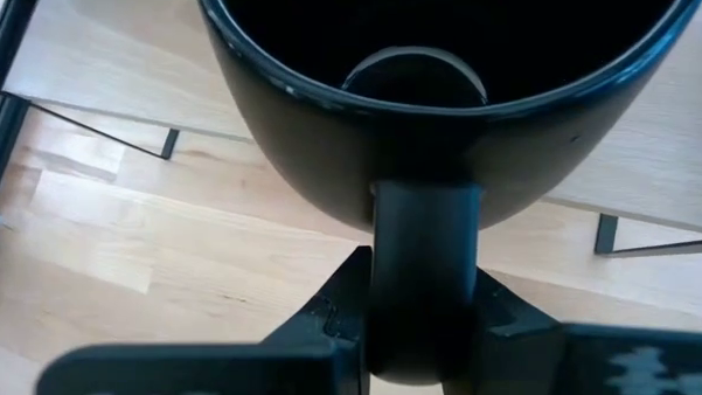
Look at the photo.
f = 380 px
Query: Is the spot at (227,143) or is the spot at (160,8) the farther one from the camera? Answer in a sentence.
Result: Between the spot at (227,143) and the spot at (160,8), the object deeper in the scene is the spot at (227,143).
Query: For the log: distance between the spot at (185,360) and the spot at (511,275)? Answer in a sentence.
Result: The actual distance between the spot at (185,360) and the spot at (511,275) is close to 11.1 inches.
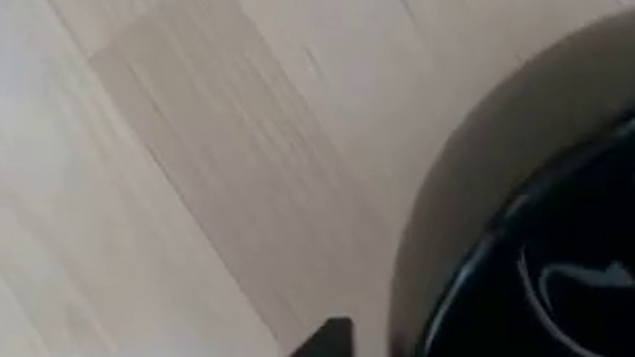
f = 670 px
Query: For the log: distance between the spot at (233,31) and the spot at (192,310)? Answer in a sentence.
Result: The actual distance between the spot at (233,31) and the spot at (192,310) is close to 3.2 inches.
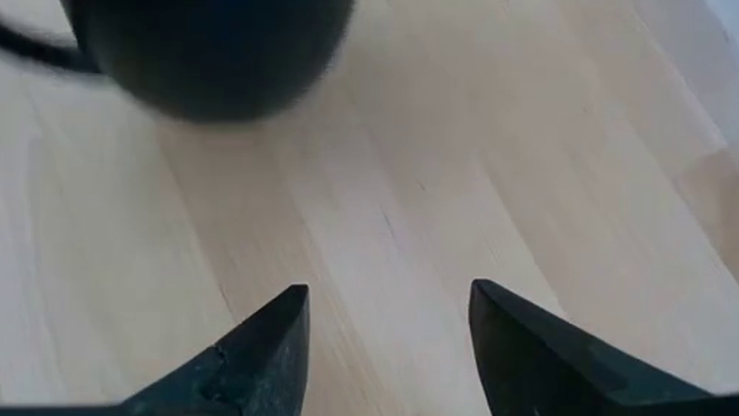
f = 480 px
Query: For the log: distance between the spot at (723,22) and the spot at (476,16)? Answer in a sentence.
Result: The actual distance between the spot at (723,22) and the spot at (476,16) is close to 6.2 inches.
